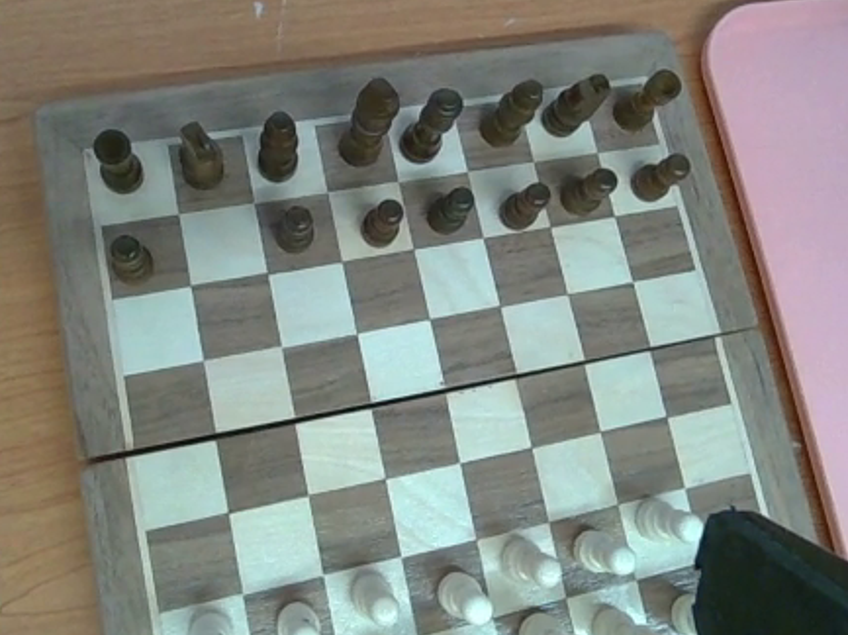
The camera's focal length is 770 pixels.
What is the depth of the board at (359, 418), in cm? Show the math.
True span ≈ 28.5 cm
Endpoints: (82, 452), (767, 369)
Span in pixels = √((767 - 82)² + (452 - 369)²) = 690 px
Distance from the camera = focal length · true span / span in pixels = 770 · 28.5 / 690 = 31.8 cm
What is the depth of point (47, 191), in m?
0.302
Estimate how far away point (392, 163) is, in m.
0.324
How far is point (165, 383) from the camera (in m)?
0.293
